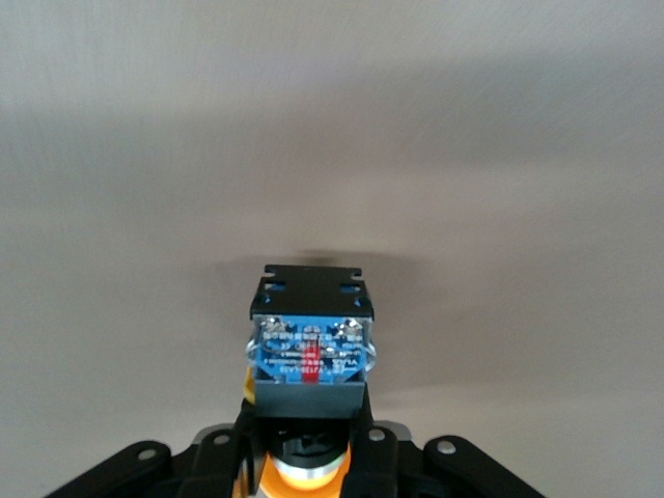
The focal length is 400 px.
The camera is separated from the button at (309, 348) by 4.5in.
A straight line from the spot at (282, 199) to the button at (309, 348) would be 2.1in long.
A string stretched from the spot at (317, 245) to the spot at (533, 157) would measure 3.2in.
Seen from the camera, the spot at (214, 414) lies at a depth of 7.2in.
